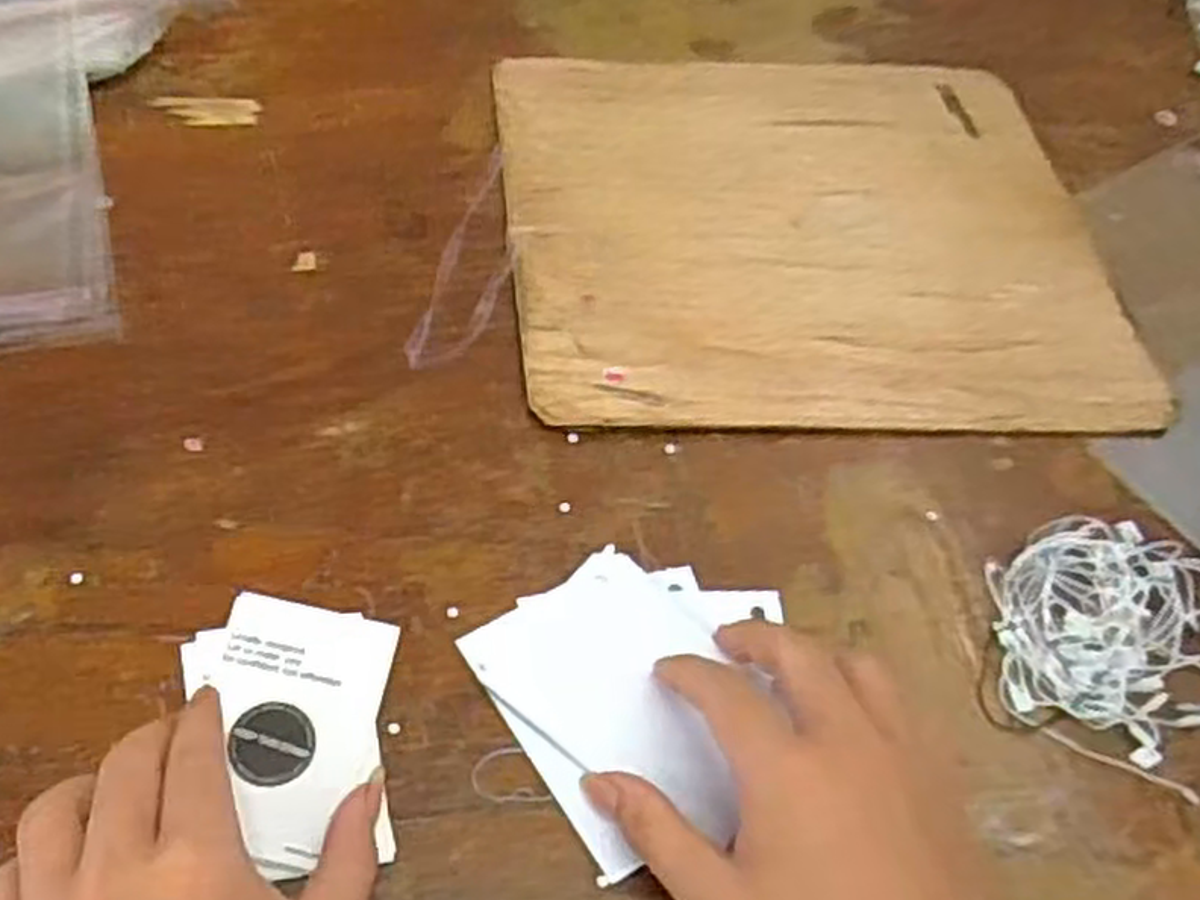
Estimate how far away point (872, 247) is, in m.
0.539
